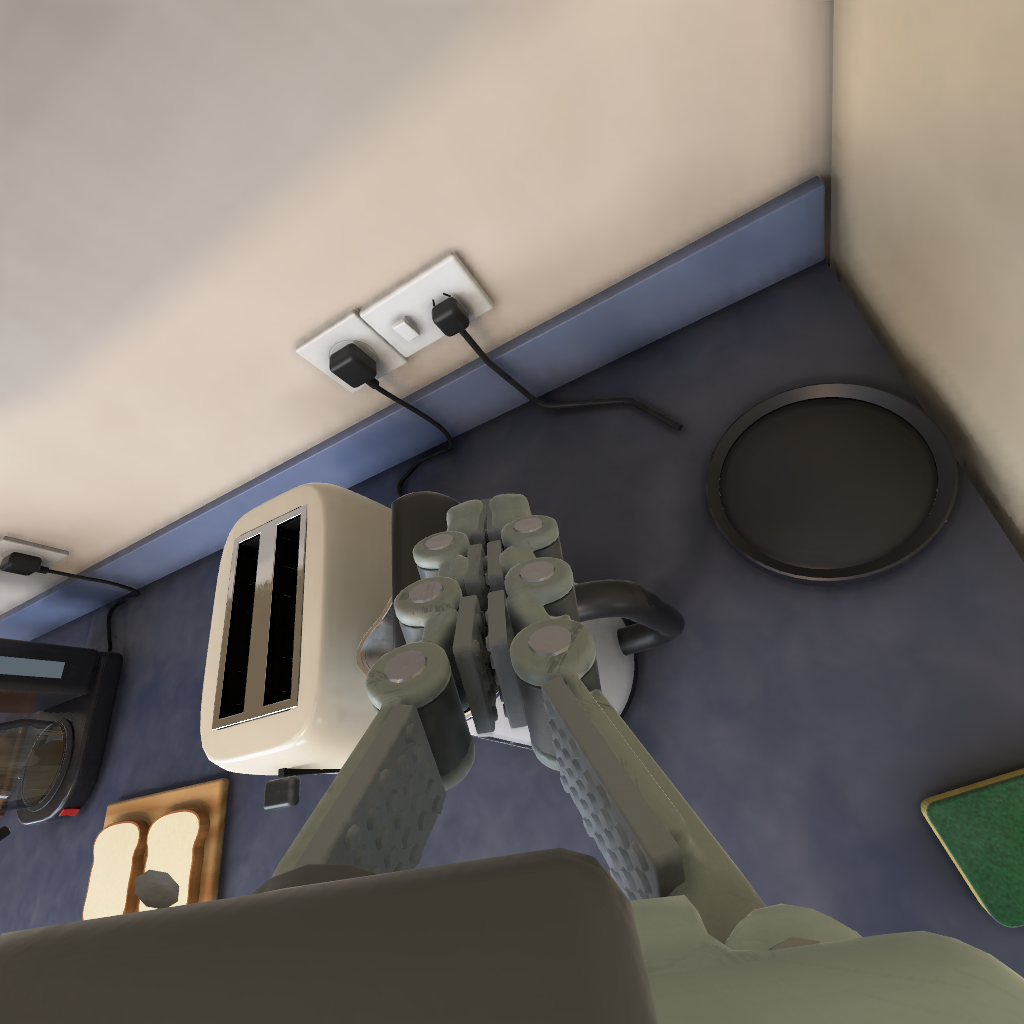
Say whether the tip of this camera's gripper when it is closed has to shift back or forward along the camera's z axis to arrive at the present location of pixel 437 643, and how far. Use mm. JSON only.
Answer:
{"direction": "back", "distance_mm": 49}

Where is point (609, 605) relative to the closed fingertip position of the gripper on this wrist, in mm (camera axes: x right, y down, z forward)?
(65, 45, 167)

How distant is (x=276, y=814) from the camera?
619 mm

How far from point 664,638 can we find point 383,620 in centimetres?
22.1

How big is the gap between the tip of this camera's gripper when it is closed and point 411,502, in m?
0.135

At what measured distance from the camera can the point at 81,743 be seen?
0.813m

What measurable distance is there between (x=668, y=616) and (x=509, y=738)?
148 millimetres

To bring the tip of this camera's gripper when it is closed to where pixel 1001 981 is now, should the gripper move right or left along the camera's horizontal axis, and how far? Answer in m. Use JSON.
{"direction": "right", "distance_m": 0.035}

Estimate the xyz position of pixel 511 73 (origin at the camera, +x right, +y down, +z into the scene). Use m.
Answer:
(0.000, -0.308, 0.363)

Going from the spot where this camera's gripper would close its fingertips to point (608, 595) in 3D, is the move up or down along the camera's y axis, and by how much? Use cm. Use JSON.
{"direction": "down", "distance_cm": 3.9}

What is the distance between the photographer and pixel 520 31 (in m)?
0.343

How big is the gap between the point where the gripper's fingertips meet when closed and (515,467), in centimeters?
48.2

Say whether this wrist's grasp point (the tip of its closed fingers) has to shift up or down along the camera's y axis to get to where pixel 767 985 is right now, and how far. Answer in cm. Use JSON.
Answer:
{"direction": "down", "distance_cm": 1.8}

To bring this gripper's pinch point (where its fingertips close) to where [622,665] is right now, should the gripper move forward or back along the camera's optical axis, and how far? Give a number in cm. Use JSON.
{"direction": "forward", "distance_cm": 28.9}

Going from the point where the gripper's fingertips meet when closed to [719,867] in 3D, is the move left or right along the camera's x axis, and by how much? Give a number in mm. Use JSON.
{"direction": "right", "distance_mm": 29}

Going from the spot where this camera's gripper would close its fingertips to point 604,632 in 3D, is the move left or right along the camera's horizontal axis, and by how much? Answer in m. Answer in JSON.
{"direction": "right", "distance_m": 0.082}

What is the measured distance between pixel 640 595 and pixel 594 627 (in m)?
0.097

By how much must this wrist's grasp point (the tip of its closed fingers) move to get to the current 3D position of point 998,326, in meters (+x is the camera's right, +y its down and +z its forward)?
(0.300, -0.125, 0.163)

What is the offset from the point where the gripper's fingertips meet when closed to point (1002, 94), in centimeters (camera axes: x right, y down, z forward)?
(23.7, -20.9, 9.4)

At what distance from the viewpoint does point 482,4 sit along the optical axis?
1.078 ft
